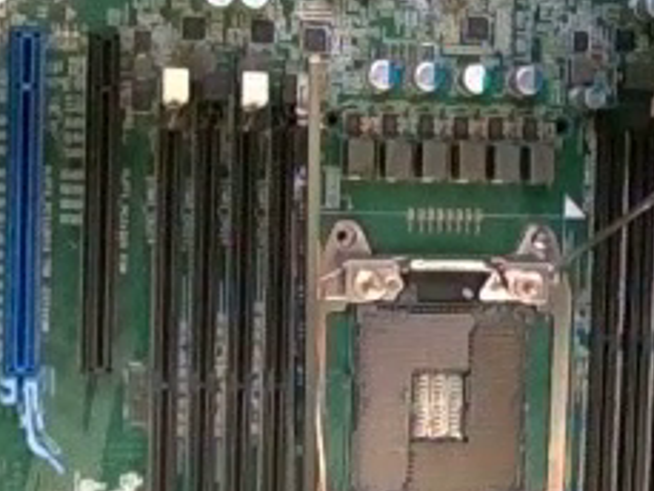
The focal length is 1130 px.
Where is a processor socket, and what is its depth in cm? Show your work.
Location: (441, 398)
Opposite edges: (352, 385), (569, 385)
Size in the image = 569 − 352 = 217 px
Physical size ≈ 6.3 cm
Distance from the camera = focal length × physical size / size in the image = 1130 × 6.3 / 217 = 32.8 cm
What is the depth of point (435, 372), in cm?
31.5
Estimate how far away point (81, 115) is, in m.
0.301
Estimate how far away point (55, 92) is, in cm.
30.0
